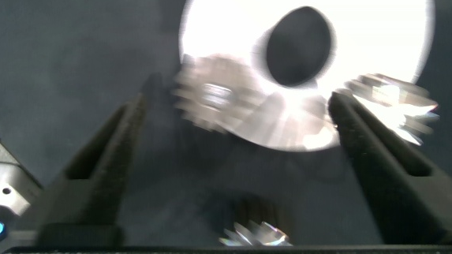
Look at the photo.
Determine the physical width of the pinned small gear near <215, 91>.

4.8 centimetres

How far would I have to move to get from the white disc near <375, 6> to the pinned small gear near <215, 91> in a straight line?

10.1 centimetres

what depth is the white disc at

13.9 centimetres

